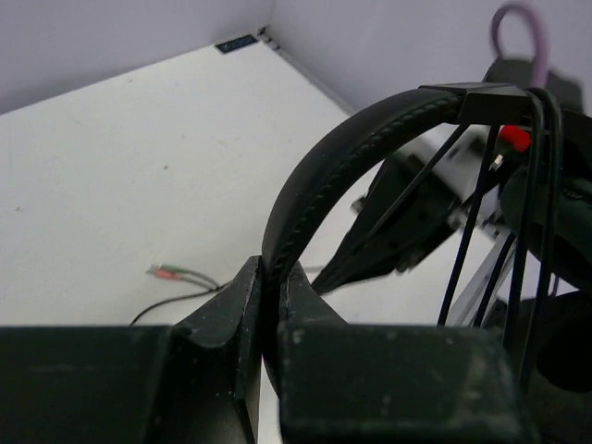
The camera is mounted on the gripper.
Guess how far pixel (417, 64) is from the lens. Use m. Roughly 0.687 meters.
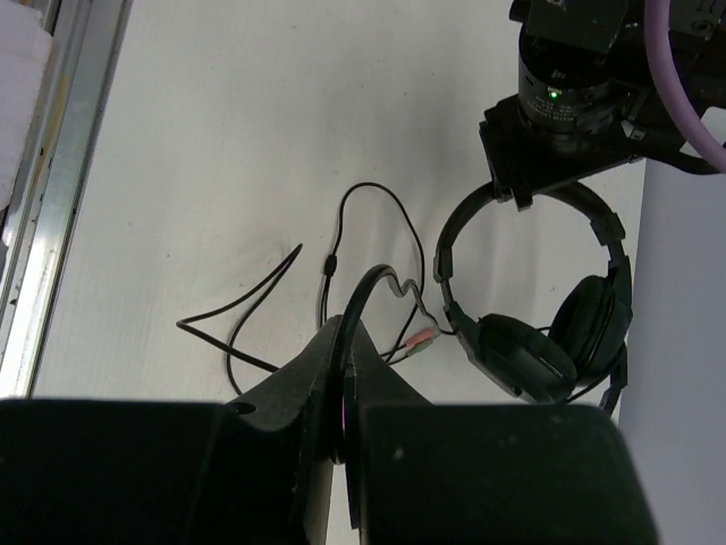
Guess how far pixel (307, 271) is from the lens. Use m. Roughly 0.427 meters.
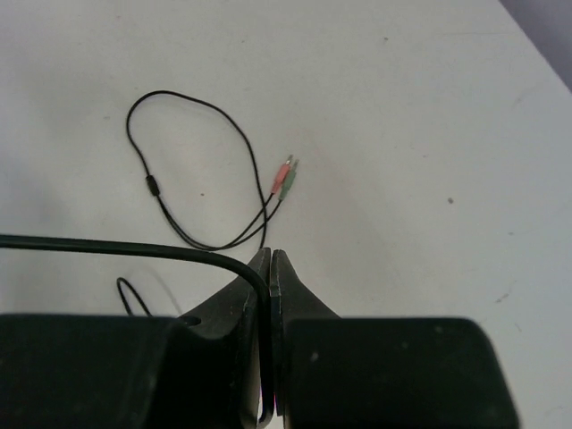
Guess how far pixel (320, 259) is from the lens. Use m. Roughly 0.343 meters.
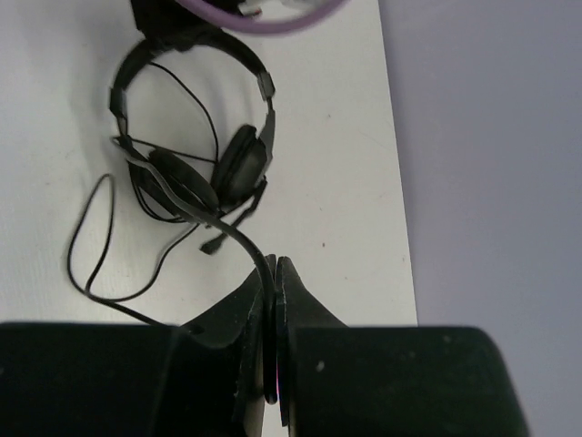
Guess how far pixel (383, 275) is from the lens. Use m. Roughly 0.643 meters.
